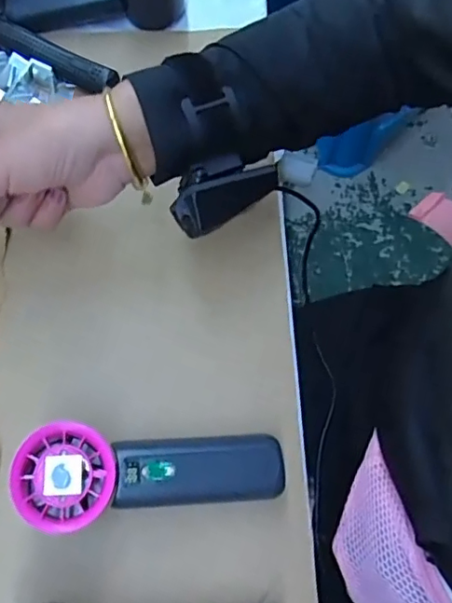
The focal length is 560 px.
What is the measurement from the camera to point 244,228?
17.03 inches

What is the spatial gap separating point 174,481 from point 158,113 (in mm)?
215

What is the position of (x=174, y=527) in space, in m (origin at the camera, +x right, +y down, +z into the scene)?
(-0.033, 0.140, 0.362)

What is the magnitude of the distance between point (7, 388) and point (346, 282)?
926mm

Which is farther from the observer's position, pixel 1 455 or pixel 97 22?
pixel 97 22

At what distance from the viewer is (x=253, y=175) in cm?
35.4

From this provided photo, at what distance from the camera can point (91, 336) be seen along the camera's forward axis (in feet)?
1.326

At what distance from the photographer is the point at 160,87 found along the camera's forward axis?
0.309 meters

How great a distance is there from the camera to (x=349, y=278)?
1.213 meters

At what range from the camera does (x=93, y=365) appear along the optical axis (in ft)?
1.313

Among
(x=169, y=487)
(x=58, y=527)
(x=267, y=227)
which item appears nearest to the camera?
(x=58, y=527)

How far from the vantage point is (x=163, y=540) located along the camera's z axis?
361mm

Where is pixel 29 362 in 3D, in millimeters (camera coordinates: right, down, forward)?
(-139, 43, 387)

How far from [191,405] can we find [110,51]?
0.327m

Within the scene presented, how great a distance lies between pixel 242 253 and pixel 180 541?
0.668 feet

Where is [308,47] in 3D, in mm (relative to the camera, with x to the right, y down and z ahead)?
(51, -155, 333)

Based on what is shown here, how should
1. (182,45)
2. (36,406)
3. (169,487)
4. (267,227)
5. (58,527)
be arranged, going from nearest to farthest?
(58,527) → (169,487) → (36,406) → (267,227) → (182,45)

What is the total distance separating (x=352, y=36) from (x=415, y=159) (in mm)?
1006

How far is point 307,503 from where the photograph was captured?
377 millimetres

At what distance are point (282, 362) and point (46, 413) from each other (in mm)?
176

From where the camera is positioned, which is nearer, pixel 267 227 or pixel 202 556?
pixel 202 556

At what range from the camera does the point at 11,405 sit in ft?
1.227

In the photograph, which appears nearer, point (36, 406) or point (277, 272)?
point (36, 406)
